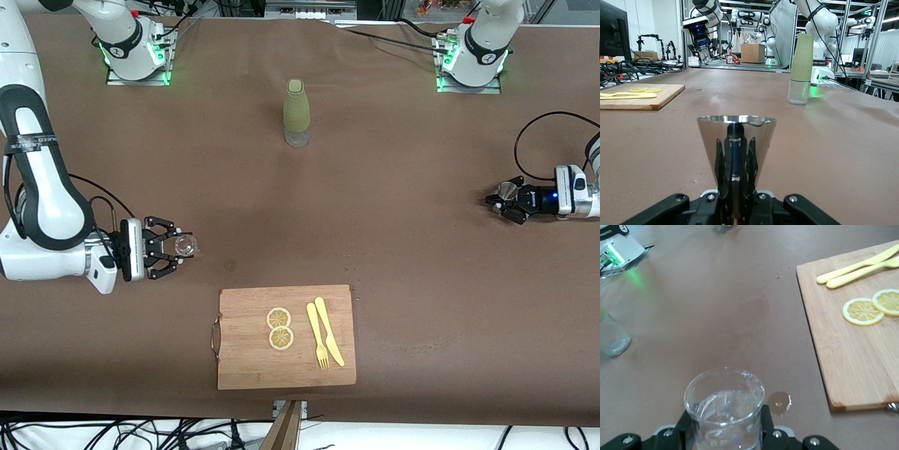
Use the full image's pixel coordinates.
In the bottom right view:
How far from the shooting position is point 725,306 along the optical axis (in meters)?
0.475

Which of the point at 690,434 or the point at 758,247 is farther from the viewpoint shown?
the point at 758,247

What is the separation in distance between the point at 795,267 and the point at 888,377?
1.072 ft

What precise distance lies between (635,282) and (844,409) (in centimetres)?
75.1

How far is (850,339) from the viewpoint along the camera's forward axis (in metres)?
0.306

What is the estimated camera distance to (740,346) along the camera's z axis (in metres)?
0.382

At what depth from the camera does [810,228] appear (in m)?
0.609

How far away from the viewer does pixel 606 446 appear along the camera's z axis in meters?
0.101

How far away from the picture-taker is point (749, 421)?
124 millimetres

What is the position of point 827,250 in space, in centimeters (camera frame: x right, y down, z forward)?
(18.7, -20.6, 50.5)

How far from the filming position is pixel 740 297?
481 millimetres

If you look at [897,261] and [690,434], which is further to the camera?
[897,261]

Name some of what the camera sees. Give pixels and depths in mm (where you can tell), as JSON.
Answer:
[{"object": "wooden cutting board", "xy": [850, 355], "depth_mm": 290}, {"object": "small clear glass", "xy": [724, 412]}]

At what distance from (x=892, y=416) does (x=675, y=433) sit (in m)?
0.245

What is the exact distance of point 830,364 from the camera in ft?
0.948

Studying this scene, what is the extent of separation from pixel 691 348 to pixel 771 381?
0.185m

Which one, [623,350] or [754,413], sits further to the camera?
[623,350]

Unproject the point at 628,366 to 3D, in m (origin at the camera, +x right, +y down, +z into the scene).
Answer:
(-0.258, 0.062, 0.435)
